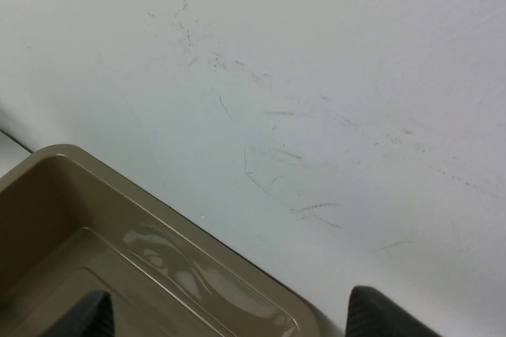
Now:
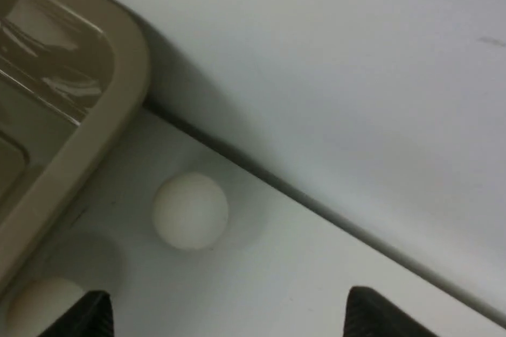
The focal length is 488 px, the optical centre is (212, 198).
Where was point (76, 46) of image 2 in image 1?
[265, 314]
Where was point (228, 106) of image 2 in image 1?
out of view
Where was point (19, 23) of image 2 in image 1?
[225, 293]
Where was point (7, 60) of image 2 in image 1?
[200, 303]
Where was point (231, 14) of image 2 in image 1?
hidden
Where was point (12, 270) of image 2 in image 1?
out of view
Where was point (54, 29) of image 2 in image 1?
[253, 303]
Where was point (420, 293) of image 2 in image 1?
out of view
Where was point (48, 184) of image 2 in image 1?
out of view
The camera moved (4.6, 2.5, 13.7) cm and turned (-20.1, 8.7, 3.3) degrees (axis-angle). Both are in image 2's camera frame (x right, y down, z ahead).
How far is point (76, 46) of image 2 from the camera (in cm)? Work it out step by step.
Match in image 1: (265, 314)
Lens distortion: small
With the camera's turn undone = (265, 314) rotated by (20.1, -8.7, -3.3) degrees = (191, 139)
Parallax in x = 191 − 76 = 115 px
Pixels from centre = 191 − 212 = -21 px
Depth = (focal length × move right − pixels from centre × move ahead) ÷ parallax = (488 × 4.6 − (-21) × 13.7) ÷ 115 = (2244.8 − (-287.7)) ÷ 115 = 2532.5 ÷ 115 = 22.0 cm
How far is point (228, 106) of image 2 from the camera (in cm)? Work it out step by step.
Match in image 1: out of view, so can't triangulate
Depth ≈ 23.3 cm
